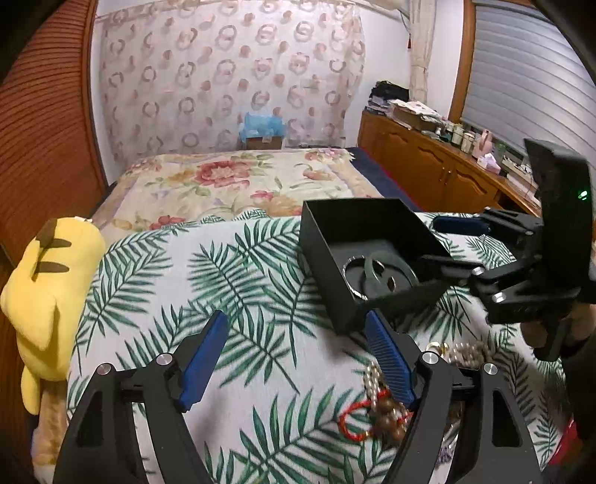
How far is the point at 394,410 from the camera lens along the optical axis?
0.129 meters

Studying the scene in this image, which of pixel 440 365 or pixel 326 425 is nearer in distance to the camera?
pixel 440 365

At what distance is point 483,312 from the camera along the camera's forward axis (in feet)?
0.704

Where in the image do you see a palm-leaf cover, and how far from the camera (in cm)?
[231,283], 22.1 cm

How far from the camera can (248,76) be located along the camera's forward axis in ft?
4.724

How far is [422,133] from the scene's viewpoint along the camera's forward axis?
136.3 centimetres

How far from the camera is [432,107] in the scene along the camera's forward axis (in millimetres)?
1500

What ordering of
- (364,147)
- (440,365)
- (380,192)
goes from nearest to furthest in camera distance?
(440,365) < (380,192) < (364,147)

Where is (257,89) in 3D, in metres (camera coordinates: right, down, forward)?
(-0.341, -1.380, 1.548)

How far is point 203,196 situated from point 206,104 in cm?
123.0

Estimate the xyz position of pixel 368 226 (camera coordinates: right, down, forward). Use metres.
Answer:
(0.089, -0.034, 0.278)

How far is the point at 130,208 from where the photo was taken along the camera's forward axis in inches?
27.47

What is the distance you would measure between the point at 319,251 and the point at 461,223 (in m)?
0.147

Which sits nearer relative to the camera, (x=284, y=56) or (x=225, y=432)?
(x=225, y=432)

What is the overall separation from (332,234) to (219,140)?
6.238ft

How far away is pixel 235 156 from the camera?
1165 mm

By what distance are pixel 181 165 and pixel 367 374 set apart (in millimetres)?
1257

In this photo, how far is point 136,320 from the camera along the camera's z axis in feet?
0.573
